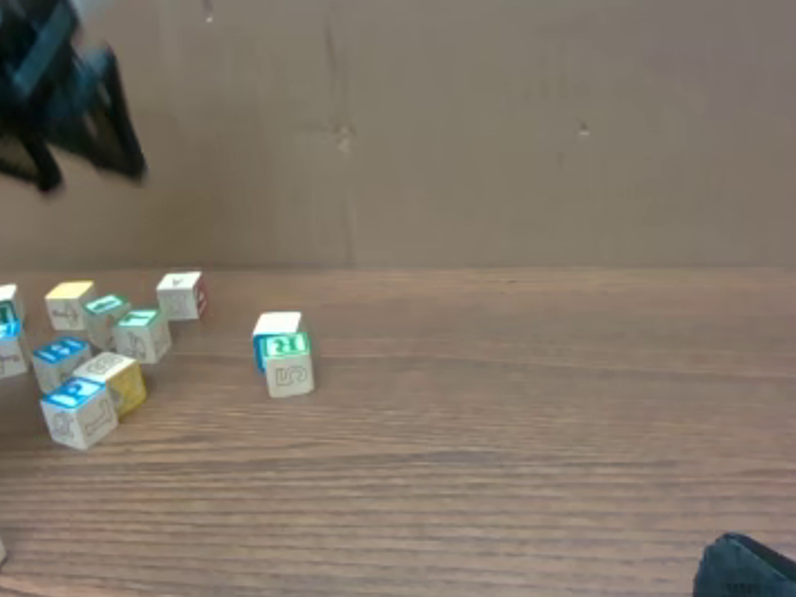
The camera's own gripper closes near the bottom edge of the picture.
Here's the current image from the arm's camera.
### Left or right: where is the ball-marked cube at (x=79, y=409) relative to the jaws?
Left

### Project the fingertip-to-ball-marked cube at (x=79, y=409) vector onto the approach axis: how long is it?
29.2 centimetres

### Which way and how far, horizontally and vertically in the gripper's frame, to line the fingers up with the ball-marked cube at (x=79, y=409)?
Left by 16.2 centimetres, down by 16.5 centimetres

